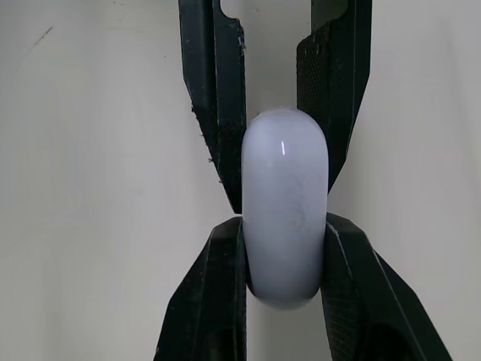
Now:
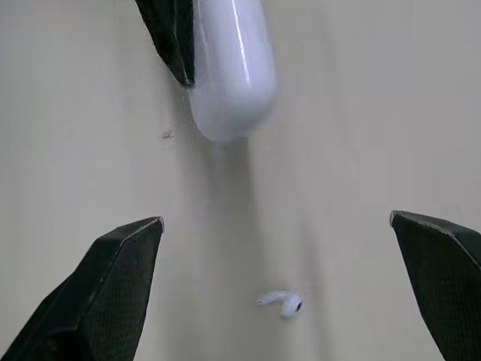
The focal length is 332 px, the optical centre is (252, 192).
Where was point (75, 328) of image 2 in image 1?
on the gripper
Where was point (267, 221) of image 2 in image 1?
hidden
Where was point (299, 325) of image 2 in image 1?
out of view
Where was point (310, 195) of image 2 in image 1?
[406, 267]
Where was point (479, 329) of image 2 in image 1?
on the gripper
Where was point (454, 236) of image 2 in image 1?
on the gripper
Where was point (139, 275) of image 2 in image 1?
on the gripper
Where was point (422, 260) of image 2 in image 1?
on the gripper
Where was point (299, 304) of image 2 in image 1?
out of view
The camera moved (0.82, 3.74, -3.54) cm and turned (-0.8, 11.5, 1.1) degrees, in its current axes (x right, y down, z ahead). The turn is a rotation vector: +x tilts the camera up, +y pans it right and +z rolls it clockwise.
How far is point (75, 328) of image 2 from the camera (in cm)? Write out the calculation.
Match in image 1: it moves with the camera, so can't triangulate
Estimated depth ≈ 5.6 cm
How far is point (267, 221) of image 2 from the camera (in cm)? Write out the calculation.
Match in image 1: hidden, so can't triangulate
Estimated depth ≈ 23.2 cm
